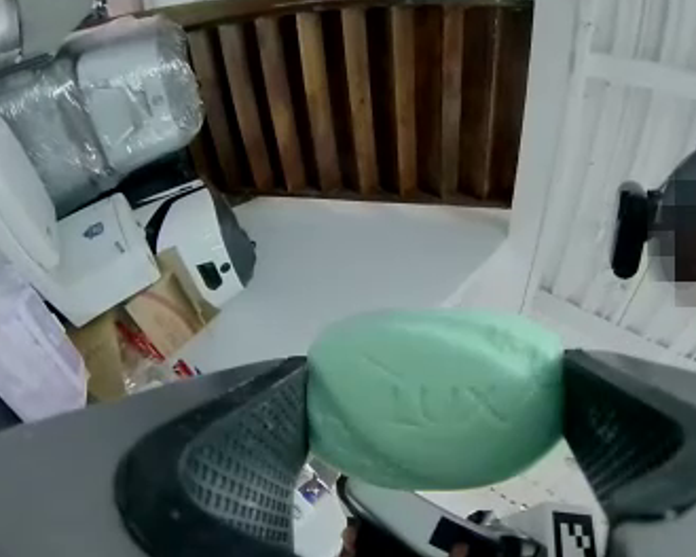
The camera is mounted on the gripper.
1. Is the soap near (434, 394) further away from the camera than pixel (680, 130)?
no
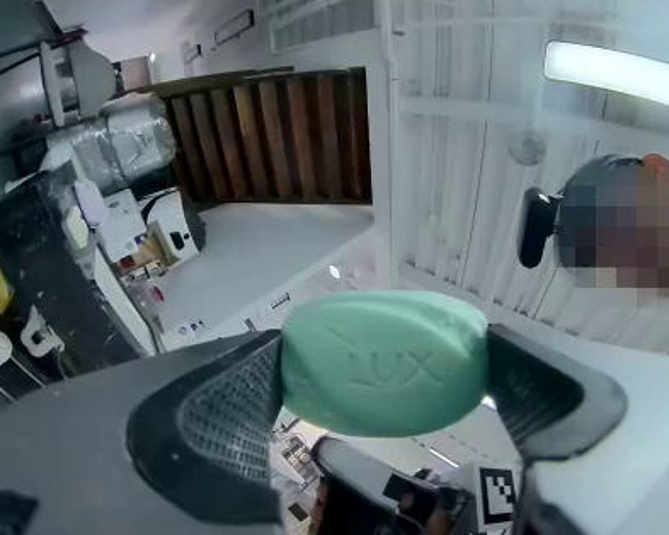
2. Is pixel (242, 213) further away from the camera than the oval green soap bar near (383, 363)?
yes
